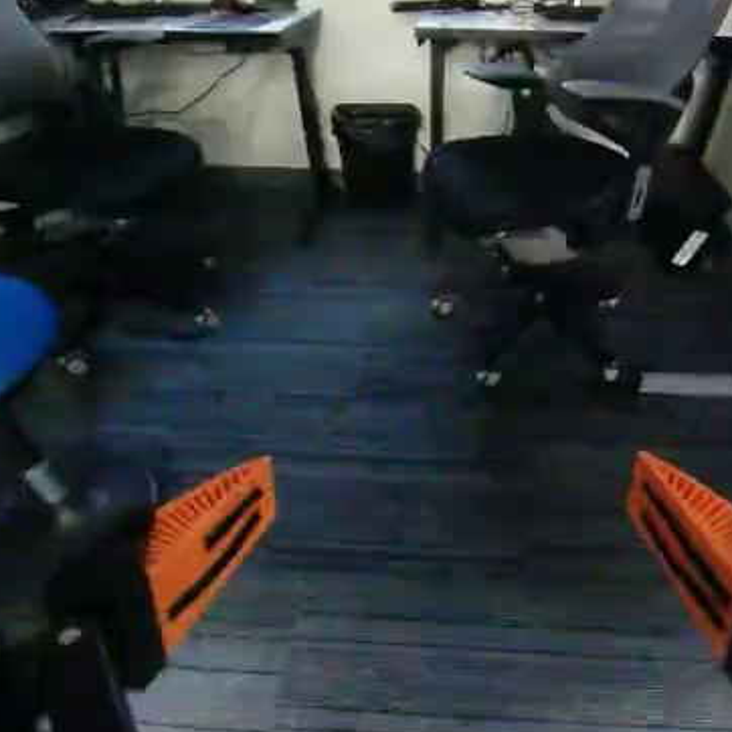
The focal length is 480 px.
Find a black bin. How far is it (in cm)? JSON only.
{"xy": [373, 134], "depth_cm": 209.7}
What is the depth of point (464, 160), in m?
1.278
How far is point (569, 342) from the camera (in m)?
1.551
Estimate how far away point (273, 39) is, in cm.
154.8
